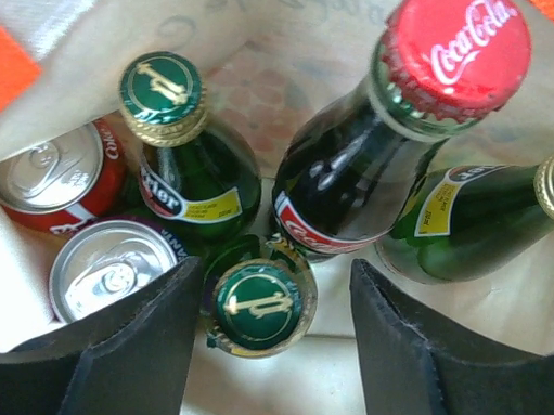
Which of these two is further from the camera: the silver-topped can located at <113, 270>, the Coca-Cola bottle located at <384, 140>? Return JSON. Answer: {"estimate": "silver-topped can"}
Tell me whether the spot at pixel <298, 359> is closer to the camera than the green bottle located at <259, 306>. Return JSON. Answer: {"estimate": false}
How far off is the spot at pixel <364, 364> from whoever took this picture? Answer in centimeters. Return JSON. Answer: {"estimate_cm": 11.7}
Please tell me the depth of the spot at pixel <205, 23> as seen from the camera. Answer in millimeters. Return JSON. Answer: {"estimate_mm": 154}
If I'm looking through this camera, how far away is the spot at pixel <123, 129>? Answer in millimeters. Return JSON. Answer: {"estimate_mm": 218}
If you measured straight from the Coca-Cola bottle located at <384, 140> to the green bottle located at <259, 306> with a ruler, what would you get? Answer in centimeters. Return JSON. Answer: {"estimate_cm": 5.8}
